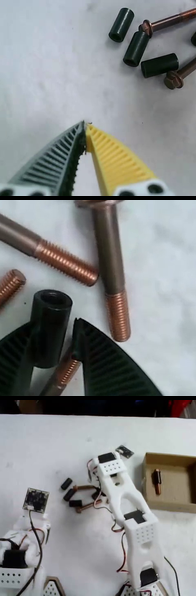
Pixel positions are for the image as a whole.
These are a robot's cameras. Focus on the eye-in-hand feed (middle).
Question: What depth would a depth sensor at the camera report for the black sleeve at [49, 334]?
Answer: Approximately 12.3 cm.

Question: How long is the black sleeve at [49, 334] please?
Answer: Approximately 3.7 cm.

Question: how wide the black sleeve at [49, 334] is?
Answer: Approximately 1.4 cm.

